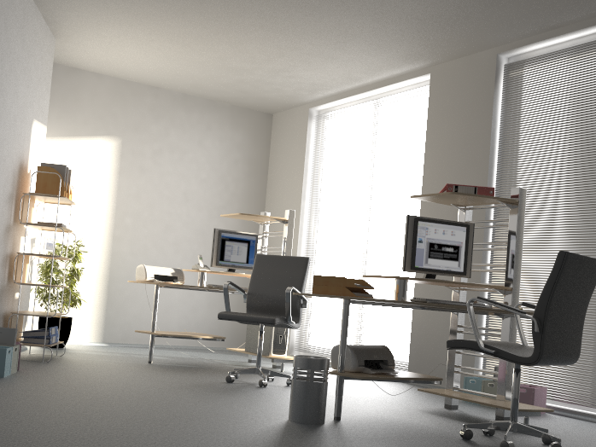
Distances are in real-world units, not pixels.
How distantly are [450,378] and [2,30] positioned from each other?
4115 millimetres

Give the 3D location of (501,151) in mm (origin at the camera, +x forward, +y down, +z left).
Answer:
(6550, -608, -1725)

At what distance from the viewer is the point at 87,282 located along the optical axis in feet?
26.9

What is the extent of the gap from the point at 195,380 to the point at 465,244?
226 centimetres

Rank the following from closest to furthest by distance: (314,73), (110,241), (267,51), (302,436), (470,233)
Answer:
(302,436)
(470,233)
(267,51)
(314,73)
(110,241)

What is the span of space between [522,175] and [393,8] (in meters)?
1.71

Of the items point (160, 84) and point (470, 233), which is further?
point (160, 84)

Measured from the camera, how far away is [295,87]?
8.35m

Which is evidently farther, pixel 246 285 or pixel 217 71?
pixel 246 285

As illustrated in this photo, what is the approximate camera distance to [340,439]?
3.79 metres

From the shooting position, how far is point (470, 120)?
6.79m

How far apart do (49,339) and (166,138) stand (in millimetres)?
3263

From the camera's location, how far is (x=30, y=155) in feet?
21.8

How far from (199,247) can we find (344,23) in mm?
3606

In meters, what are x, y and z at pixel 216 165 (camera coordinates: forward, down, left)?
(9.15, -0.70, 0.99)

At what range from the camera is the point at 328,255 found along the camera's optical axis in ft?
27.5

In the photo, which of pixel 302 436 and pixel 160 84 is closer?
pixel 302 436

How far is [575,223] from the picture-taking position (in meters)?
5.85

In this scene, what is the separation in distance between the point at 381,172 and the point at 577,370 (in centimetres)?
310

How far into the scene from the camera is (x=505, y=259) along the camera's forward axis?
6.36 metres

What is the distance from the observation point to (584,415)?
18.0ft

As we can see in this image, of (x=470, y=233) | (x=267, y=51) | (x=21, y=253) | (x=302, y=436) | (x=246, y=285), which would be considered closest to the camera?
(x=302, y=436)

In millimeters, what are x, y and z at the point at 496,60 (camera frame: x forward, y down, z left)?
(6639, -1393, -1694)
